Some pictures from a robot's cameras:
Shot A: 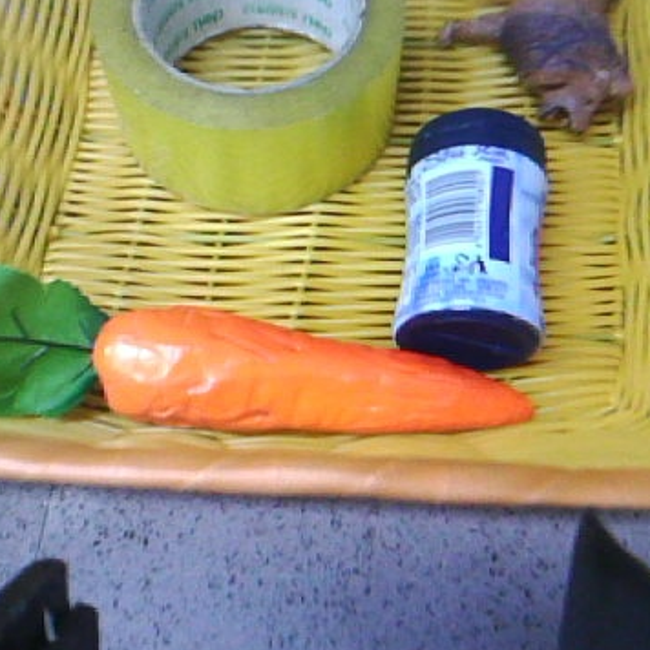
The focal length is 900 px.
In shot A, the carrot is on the left.
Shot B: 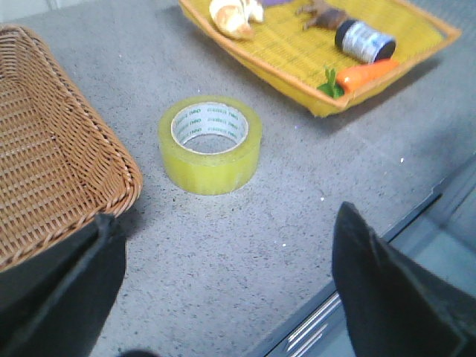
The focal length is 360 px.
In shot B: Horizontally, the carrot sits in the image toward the right.
